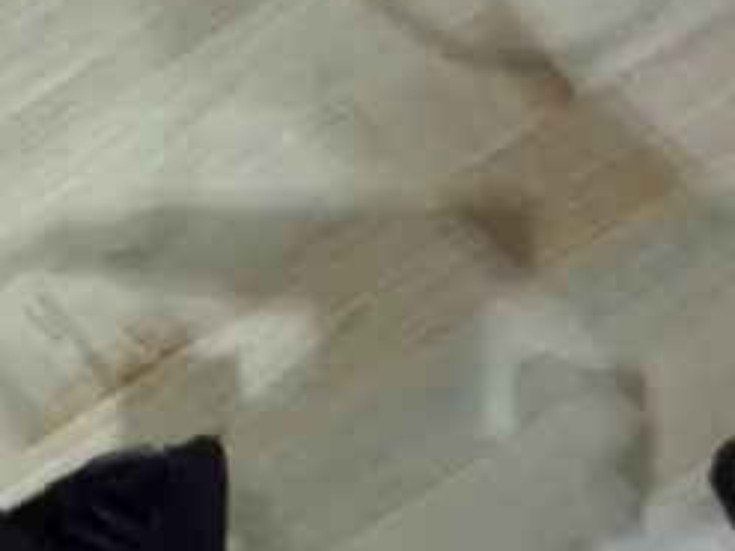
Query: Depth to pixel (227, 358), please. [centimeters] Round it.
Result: 39 centimeters, roughly.
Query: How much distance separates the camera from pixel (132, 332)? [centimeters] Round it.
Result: Roughly 39 centimeters.
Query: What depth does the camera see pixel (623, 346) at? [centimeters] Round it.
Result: I'd estimate 41 centimeters.
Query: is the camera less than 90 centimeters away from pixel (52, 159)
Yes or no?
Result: yes
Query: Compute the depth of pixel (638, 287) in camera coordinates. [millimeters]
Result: 412 millimeters.
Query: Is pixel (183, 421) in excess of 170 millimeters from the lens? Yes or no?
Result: yes
